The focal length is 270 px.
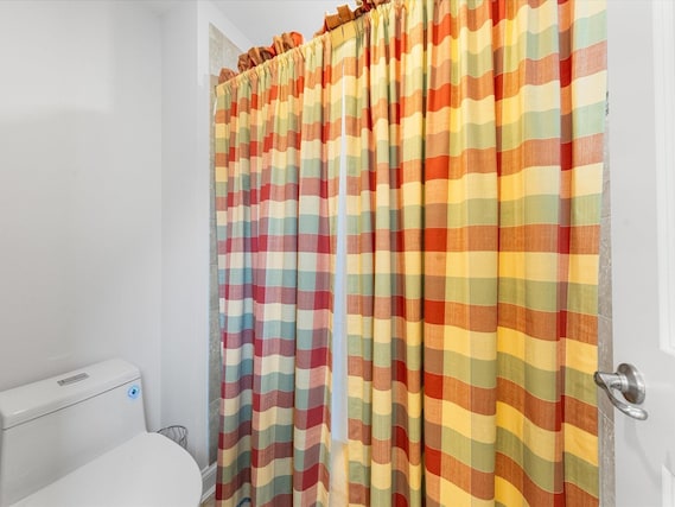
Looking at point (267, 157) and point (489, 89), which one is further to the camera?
point (267, 157)

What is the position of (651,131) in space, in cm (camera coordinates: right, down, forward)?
(47, -18, 43)

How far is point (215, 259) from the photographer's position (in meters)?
1.29

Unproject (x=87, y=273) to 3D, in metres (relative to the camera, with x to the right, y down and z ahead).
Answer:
(-1.01, 0.08, 1.02)

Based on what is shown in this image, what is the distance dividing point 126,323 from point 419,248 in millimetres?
1271

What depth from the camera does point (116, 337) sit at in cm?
111

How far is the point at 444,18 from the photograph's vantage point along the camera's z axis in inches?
29.3

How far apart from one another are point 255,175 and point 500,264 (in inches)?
37.6

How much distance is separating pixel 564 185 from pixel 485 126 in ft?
0.74

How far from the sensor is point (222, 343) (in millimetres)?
1210

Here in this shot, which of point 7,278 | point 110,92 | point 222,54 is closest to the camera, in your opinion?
point 7,278

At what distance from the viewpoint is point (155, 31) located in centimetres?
128

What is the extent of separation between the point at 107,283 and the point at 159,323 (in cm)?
31

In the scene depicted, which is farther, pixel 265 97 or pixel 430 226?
pixel 265 97

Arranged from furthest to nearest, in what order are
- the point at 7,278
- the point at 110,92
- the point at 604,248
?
the point at 110,92, the point at 7,278, the point at 604,248

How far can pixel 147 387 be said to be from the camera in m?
1.23

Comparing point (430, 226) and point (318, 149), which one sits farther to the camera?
point (318, 149)

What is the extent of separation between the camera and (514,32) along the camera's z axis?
68 centimetres

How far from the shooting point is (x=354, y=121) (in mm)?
897

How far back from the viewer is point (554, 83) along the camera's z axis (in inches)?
24.9

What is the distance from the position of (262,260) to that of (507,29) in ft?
3.29

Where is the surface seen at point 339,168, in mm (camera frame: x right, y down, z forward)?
(3, -291, 924)

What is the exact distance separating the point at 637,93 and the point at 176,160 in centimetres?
150
